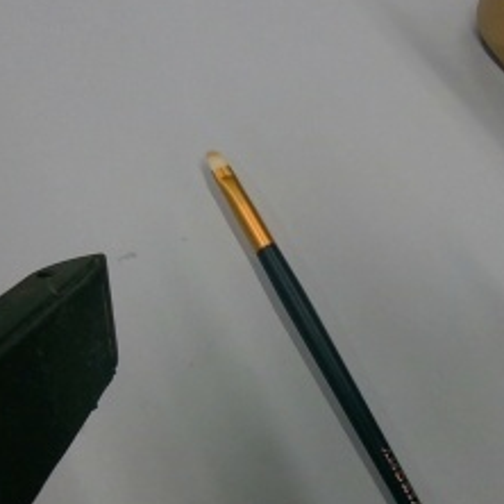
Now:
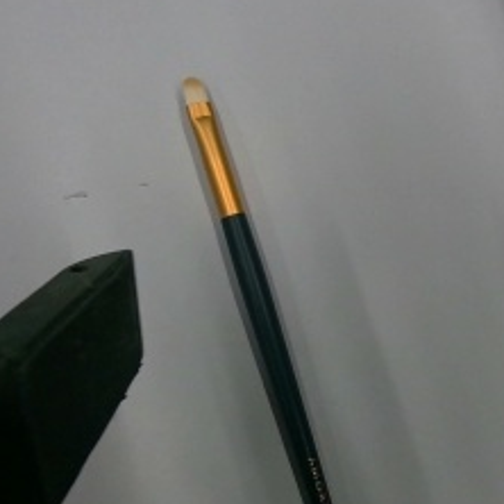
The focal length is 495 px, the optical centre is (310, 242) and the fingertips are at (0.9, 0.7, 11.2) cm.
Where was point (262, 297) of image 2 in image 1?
[308, 311]
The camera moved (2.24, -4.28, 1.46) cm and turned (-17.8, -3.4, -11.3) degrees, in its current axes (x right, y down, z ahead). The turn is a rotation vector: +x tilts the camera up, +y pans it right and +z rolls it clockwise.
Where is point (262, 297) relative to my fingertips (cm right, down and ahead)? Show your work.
Match in image 1: (308, 311)
Lens distortion: small
Without the rotation = (308, 311) rotated by (17.8, 3.4, 11.3) degrees = (339, 158)
Parallax in y = 158 - 297 = -139 px
Pixels from centre = 158 - 242 = -84 px
Depth = (focal length × move down - pixels from centre × move ahead) / parallax = (495 × (-4.28) - (-84) × 1.46) / (-139) = (-2118.6 - (-122.64)) / (-139) = -1995.96 / (-139) = 14.4 cm
Right of the camera = (x - centre x) × depth / focal length = (262 - 310) × 14.4 / 495 = -1.4 cm
Down from the camera = (y - centre y) × depth / focal length = (297 - 242) × 14.4 / 495 = 1.6 cm
Offset = (right, down, depth) - fingertips = (-1.4, 1.6, 14.4) - (0.9, 0.7, 11.2) = (-2.3, 0.9, 3.2) cm
Between the fingers? no
